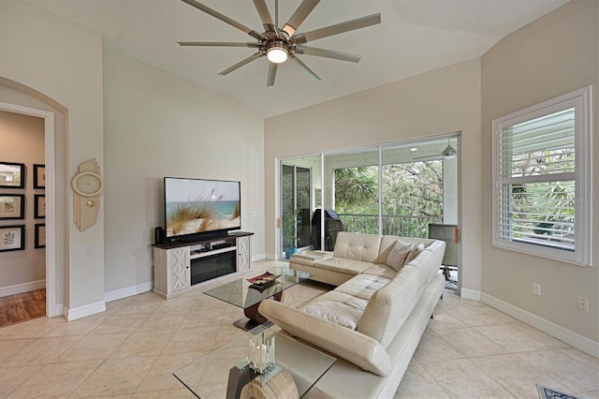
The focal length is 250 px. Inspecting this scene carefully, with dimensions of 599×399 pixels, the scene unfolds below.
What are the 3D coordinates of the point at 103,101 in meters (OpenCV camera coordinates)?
(-2.66, -1.33, 3.35)

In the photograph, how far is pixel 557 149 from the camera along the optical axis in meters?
2.61

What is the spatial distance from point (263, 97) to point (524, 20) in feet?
12.7

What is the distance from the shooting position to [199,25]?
2.93 metres

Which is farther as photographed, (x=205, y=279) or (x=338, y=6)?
(x=205, y=279)

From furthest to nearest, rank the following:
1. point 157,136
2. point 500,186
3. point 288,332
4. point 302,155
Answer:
point 302,155
point 157,136
point 500,186
point 288,332

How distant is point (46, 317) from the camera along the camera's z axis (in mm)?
2947

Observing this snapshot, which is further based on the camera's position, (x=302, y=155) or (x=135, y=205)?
(x=302, y=155)

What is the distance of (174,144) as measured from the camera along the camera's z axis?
4156mm

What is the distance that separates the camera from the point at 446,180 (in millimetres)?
3873

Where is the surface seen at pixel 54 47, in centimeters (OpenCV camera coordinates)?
(-276, -171, 278)

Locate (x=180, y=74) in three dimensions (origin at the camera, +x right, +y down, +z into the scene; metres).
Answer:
(-2.00, -2.09, 4.12)

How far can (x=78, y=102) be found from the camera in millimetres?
2938

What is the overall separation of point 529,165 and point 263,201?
15.4ft

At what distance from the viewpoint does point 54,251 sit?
9.73 feet

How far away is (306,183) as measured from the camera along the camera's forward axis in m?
5.57

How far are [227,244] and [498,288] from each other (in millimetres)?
4132

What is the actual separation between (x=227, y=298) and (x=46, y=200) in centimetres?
248

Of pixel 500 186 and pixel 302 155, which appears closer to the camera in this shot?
pixel 500 186

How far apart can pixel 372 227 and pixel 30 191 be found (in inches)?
219

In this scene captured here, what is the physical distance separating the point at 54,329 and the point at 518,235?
542 centimetres

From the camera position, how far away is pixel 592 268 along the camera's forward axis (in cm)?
231

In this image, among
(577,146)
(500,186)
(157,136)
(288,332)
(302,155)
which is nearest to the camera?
(288,332)
